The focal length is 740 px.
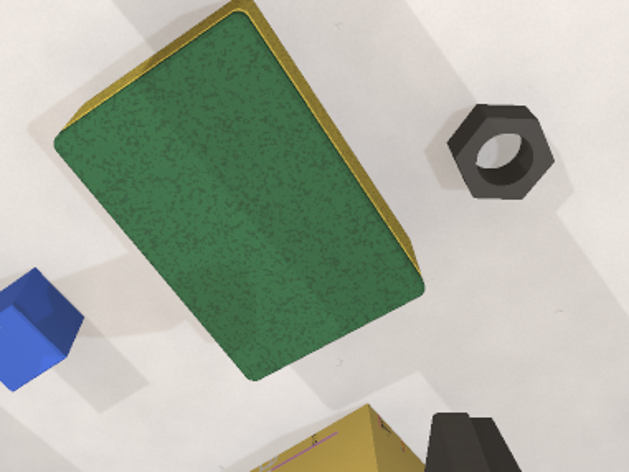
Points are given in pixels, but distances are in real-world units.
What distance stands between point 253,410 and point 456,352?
7.9 centimetres

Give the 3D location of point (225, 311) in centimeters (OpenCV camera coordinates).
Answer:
(-2.7, 2.3, 22.3)

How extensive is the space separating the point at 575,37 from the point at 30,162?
0.564 feet

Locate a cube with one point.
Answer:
[23, 330]

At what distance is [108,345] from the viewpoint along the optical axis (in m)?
0.267

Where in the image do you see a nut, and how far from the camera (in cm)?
(517, 167), 23.3 cm

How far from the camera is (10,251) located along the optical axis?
0.813 feet

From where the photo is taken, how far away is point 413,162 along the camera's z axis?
238 mm

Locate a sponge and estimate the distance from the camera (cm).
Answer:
[243,193], 20.5 cm

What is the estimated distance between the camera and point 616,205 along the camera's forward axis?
247mm

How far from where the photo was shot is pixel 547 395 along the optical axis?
28.3 centimetres

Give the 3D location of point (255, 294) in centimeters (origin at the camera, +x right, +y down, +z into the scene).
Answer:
(-1.8, 1.8, 22.1)

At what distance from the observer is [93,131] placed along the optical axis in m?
0.195

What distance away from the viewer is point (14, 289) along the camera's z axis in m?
0.243

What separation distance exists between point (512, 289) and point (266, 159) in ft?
0.356

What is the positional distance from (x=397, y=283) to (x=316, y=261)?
25mm

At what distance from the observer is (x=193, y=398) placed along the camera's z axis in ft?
0.916
